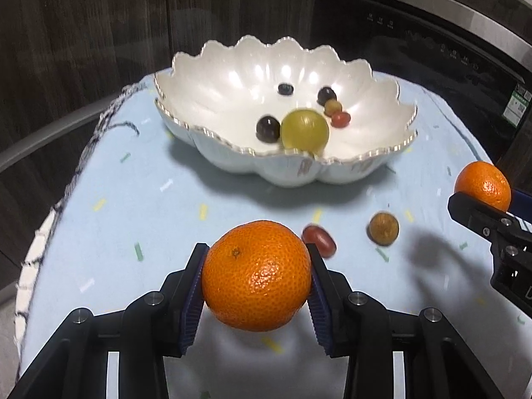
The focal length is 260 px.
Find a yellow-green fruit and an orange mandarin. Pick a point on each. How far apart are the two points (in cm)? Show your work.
Yellow-green fruit: at (304, 131), depth ~ 22.7 cm
Orange mandarin: at (256, 275), depth ~ 8.5 cm
Gap across the image ~ 9.0 cm
Depth gap = 22.7 - 8.5 = 14.2 cm
Distance = sqrt(gap across the image**2 + depth gap**2) = sqrt(9.0**2 + 14.2**2) = 16.8 cm
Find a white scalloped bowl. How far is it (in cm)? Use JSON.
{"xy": [216, 74], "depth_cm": 32.5}
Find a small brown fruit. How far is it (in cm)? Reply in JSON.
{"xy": [384, 229], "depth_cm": 18.7}
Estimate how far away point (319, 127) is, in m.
0.229
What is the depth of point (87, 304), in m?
0.144
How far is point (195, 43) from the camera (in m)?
0.497
